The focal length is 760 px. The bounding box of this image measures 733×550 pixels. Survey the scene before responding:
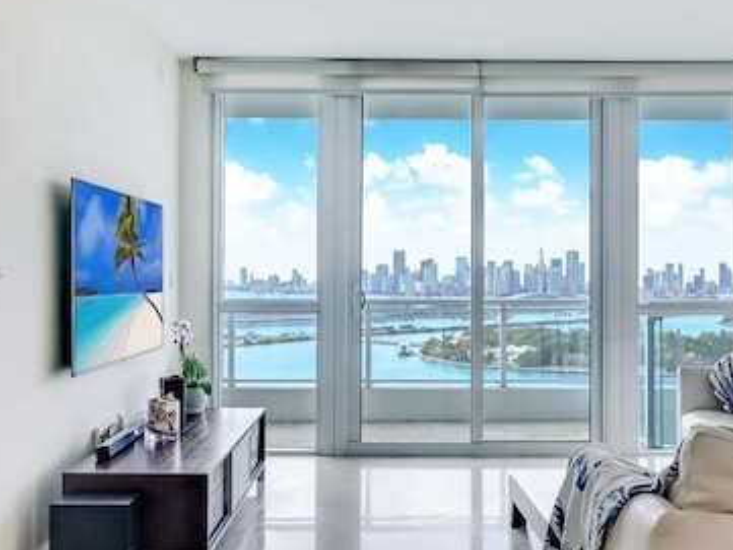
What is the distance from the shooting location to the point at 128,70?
4048 millimetres

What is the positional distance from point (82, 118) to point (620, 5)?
2743 mm

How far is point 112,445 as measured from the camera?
3212mm

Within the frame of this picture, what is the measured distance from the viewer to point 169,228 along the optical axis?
193 inches

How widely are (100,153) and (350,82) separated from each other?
1948mm

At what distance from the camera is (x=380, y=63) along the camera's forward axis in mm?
4994

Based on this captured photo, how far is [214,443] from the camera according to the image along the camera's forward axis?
11.4 feet

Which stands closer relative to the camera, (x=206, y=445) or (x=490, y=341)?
(x=206, y=445)

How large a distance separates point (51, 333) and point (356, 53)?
2.74m

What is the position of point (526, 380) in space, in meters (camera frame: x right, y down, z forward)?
(1.12, 0.74, 5.23)

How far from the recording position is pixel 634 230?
510cm

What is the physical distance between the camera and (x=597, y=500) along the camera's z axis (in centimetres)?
178

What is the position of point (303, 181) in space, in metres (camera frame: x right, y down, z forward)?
(-0.43, -0.64, 5.22)

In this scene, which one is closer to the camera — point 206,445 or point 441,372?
point 206,445

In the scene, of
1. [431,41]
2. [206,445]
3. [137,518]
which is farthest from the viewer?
[431,41]

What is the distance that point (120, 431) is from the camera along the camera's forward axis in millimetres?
3621

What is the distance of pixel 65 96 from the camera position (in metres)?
3.21

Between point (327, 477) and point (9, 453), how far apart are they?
2138mm

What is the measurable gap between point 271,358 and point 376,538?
2.06 m

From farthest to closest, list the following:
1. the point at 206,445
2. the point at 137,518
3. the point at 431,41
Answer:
the point at 431,41, the point at 206,445, the point at 137,518

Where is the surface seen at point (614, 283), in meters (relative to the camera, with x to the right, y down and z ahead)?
(1.69, 0.06, 5.10)

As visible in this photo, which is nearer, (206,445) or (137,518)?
(137,518)

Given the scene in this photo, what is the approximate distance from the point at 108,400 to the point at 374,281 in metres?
2.06
